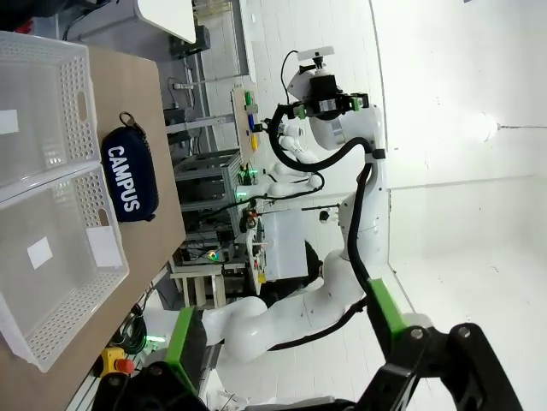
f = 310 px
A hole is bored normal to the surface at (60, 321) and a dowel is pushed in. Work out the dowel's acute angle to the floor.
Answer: around 5°
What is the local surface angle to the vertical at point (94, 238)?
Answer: around 6°
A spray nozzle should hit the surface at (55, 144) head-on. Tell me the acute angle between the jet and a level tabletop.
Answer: around 88°
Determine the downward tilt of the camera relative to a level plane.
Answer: around 5°
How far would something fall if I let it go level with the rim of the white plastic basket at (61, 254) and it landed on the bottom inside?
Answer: around 7.0 cm
